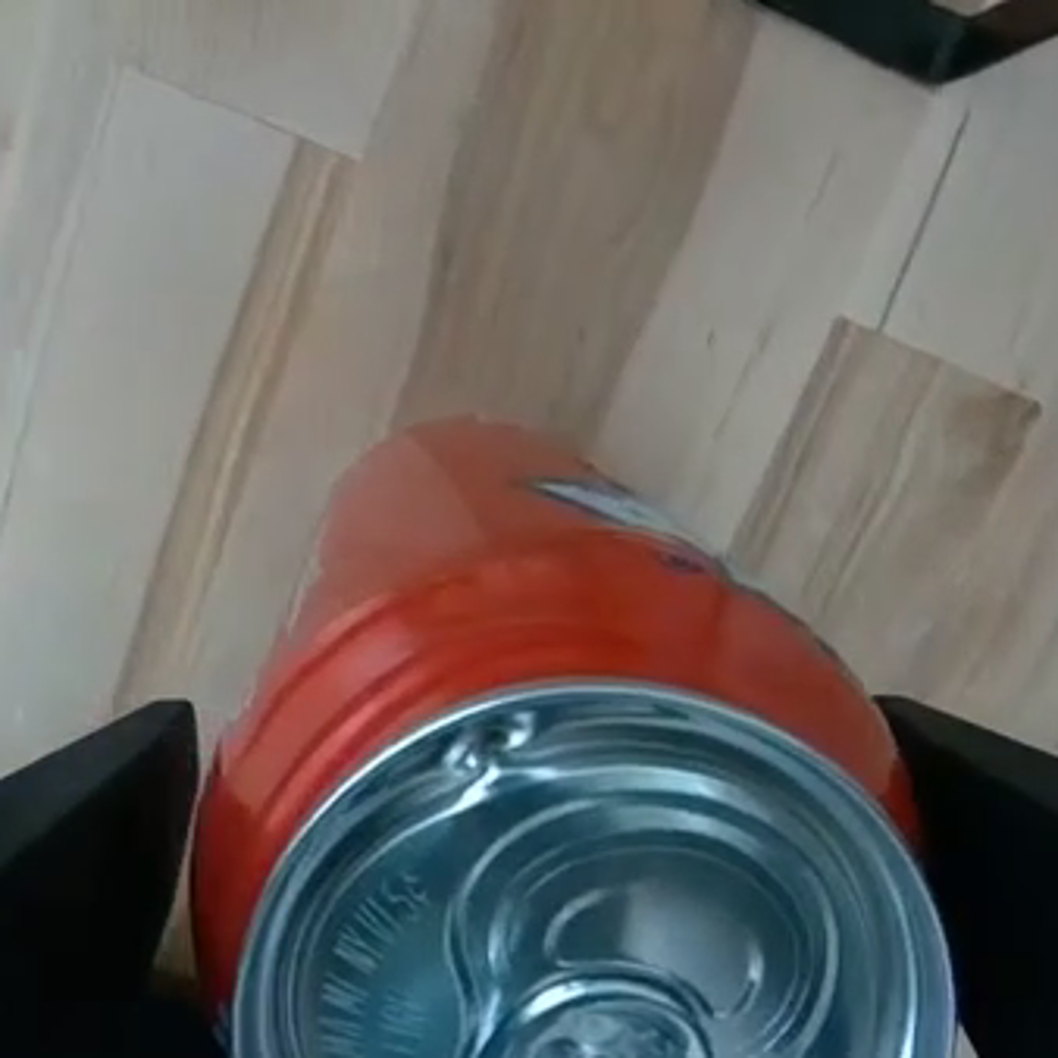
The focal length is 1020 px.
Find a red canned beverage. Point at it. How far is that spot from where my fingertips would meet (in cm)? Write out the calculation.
Where the fingertips would meet: at (538, 749), depth ≈ 11.0 cm
Red canned beverage: at (568, 912), depth ≈ 8.0 cm
Forward = object depth − fingertip depth = 8.0 − 11.0 = -3.0 cm
Right of the fingertips ≈ 0.0 cm
Down from the fingertips ≈ 0.8 cm
Distance = √(forward² + right² + down²) = √((-3.0)² + 0.0² + 0.8²) = 3.1 cm
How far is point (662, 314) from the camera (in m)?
0.182
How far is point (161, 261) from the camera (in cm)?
17.6
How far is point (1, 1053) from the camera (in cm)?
6.9
